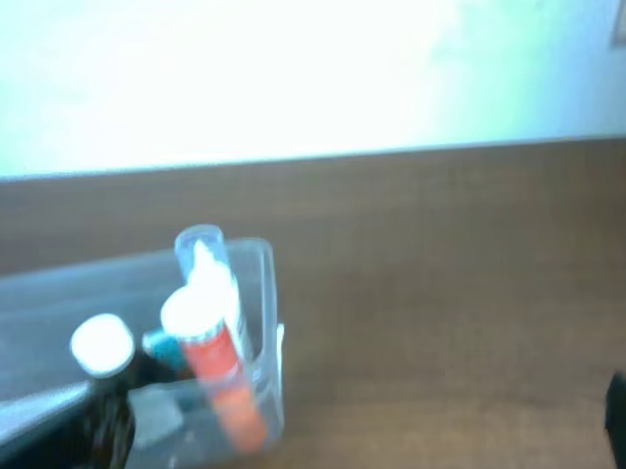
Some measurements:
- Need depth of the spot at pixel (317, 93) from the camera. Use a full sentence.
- Seen from the camera, the spot at pixel (317, 93) lies at a depth of 623 millimeters.
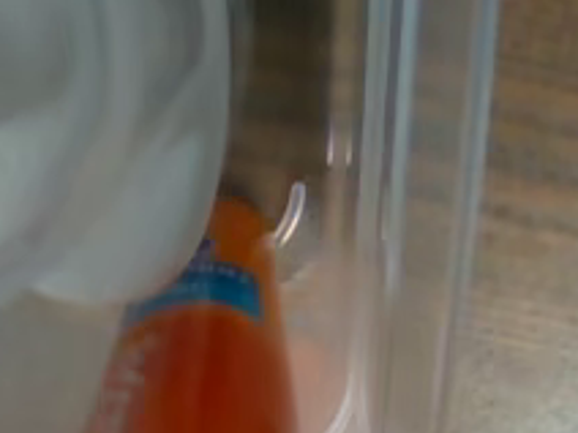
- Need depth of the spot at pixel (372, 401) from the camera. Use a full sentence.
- Seen from the camera, the spot at pixel (372, 401) lies at a depth of 205 millimeters.
